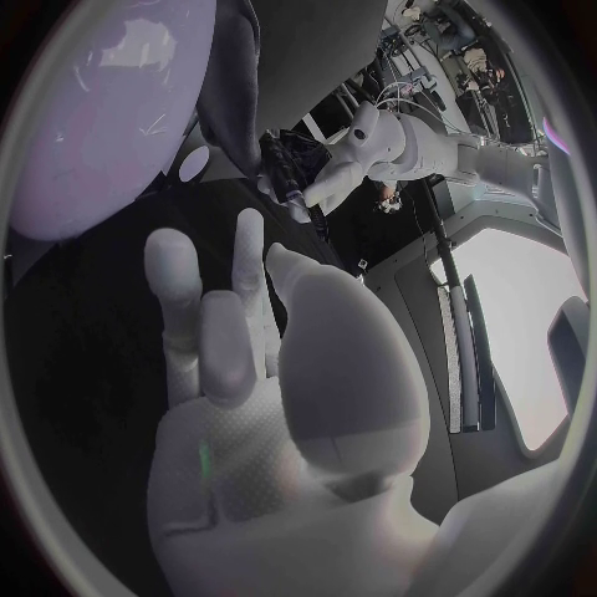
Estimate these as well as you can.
The nearer to the camera, of the point at (406, 228) and the point at (432, 383), is the point at (432, 383).
The point at (345, 209) and the point at (182, 158) differ in depth, and the closer of them is the point at (182, 158).
The camera sees the point at (417, 351) at a depth of 1.42 m.
In camera coordinates, the point at (194, 174) has a depth of 0.32 m.
The point at (409, 234) sits 2.60 m from the camera.
Measured in 3D, the distance from the point at (409, 234) to the point at (345, 209) is 1.30 m.
